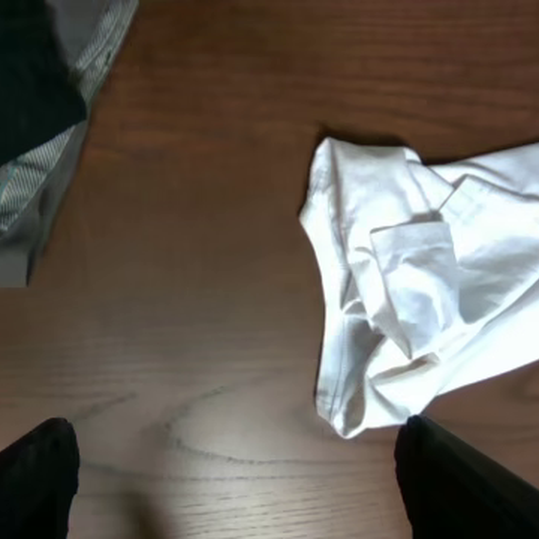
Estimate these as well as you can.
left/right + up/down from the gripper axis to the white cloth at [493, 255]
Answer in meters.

Right: 0.203 m, then down: 0.087 m

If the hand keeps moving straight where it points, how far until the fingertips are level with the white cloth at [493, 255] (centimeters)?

About 28.2 cm

